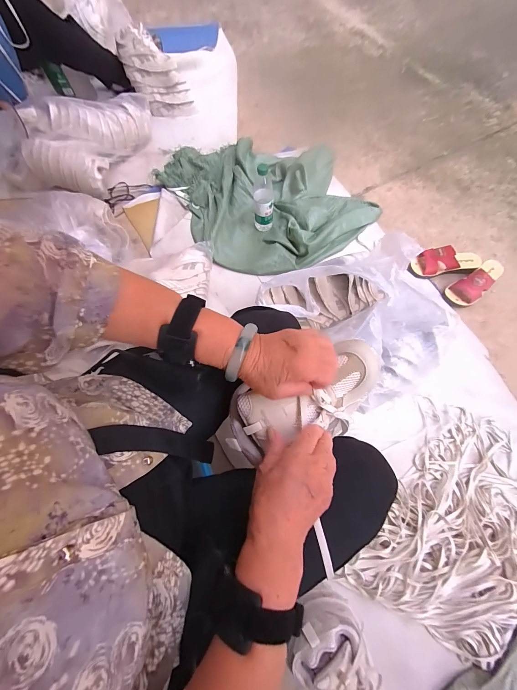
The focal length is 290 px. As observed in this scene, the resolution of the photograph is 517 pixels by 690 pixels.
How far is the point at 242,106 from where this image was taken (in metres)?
1.370

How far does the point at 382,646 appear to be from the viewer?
602mm

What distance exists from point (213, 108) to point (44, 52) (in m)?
0.642

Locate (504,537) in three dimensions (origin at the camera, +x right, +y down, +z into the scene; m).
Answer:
(0.562, 0.441, 0.656)

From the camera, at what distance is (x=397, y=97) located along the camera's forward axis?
1368 mm

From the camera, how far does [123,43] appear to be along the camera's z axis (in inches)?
42.22

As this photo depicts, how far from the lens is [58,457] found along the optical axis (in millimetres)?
191

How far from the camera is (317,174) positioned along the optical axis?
3.466 feet

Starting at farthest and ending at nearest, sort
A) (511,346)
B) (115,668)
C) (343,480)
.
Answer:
(511,346), (343,480), (115,668)

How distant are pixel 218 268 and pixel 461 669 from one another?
3.757 feet

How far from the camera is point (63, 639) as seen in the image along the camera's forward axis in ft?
0.528

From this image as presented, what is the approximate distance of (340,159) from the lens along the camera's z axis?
45.93 inches

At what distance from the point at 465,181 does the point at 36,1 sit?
170.3 cm

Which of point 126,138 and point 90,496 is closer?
point 90,496

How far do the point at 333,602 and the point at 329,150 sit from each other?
4.637 ft

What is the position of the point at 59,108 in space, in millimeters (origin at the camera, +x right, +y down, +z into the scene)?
(-698, -827, 1006)

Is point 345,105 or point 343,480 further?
point 345,105

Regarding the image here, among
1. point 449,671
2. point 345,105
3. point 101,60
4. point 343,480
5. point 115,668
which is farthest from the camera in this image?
point 345,105

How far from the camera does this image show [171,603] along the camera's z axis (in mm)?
244

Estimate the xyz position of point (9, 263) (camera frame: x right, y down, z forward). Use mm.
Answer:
(-187, -61, 216)

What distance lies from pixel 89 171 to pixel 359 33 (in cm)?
162.1

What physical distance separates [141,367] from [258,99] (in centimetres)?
157.3

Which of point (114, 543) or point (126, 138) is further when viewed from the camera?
point (126, 138)
